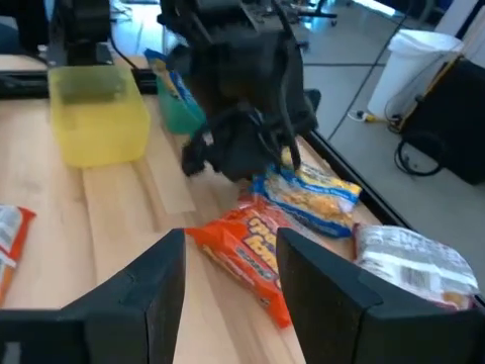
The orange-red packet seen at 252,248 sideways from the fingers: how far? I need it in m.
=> right 0.039 m
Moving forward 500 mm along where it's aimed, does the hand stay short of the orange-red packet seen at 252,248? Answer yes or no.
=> no
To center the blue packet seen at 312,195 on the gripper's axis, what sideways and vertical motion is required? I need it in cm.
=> right 13.4 cm / down 11.3 cm
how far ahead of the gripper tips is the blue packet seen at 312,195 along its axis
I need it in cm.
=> roughly 30.8 cm
